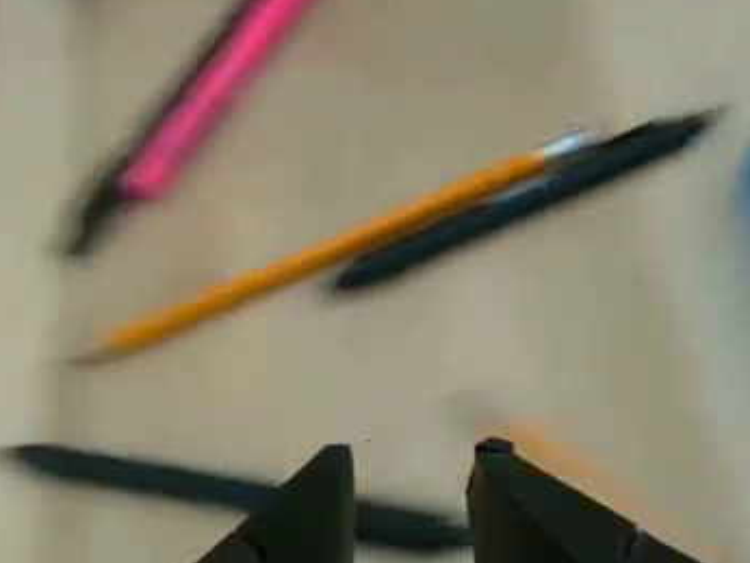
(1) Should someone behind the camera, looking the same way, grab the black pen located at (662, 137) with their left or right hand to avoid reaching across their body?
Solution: right
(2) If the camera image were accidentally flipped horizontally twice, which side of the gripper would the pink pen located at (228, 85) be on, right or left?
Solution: left
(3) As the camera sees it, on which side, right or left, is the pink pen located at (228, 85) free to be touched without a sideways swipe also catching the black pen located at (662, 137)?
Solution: left
